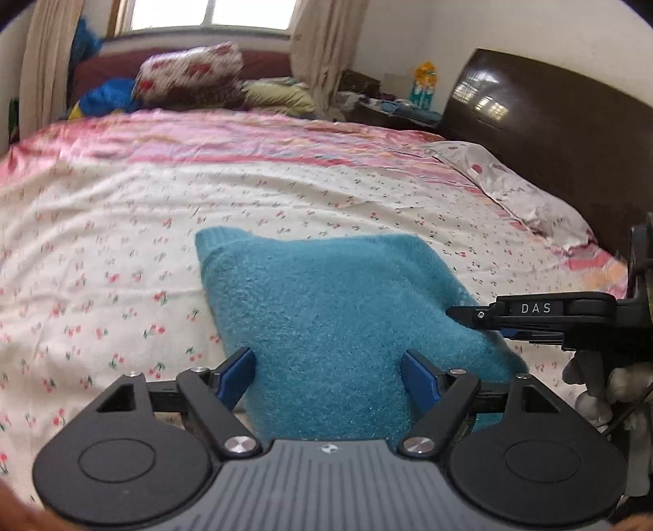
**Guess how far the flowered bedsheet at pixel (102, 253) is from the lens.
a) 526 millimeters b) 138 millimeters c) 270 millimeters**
c

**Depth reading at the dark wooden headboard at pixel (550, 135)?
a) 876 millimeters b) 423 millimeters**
a

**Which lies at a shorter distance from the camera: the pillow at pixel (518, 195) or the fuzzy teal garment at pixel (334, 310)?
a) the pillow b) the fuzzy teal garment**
b

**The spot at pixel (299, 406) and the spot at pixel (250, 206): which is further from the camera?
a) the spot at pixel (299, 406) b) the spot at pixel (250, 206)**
b

